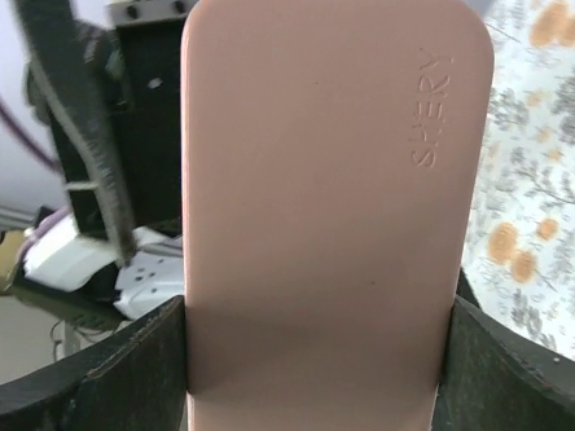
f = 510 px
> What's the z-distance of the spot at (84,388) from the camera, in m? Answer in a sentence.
In this image, the depth of the spot at (84,388) is roughly 0.078 meters.
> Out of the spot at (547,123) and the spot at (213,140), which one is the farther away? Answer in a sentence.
Between the spot at (547,123) and the spot at (213,140), the object deeper in the scene is the spot at (547,123).
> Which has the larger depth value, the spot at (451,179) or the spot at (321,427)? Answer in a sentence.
Checking the spot at (451,179) against the spot at (321,427), the farther from the camera turns out to be the spot at (321,427).
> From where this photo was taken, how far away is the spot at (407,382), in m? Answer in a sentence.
The distance between the lens and the spot at (407,382) is 0.129 meters.
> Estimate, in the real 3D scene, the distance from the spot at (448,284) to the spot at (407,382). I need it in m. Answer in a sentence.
The spot at (407,382) lies at a distance from the spot at (448,284) of about 0.029 meters.
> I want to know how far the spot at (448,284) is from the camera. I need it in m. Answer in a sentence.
The distance between the lens and the spot at (448,284) is 0.120 meters.
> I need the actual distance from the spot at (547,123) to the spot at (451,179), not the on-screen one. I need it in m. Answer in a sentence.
The spot at (547,123) and the spot at (451,179) sit about 0.401 meters from each other.
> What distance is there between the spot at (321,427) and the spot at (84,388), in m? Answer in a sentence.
The direct distance between the spot at (321,427) and the spot at (84,388) works out to 0.077 meters.
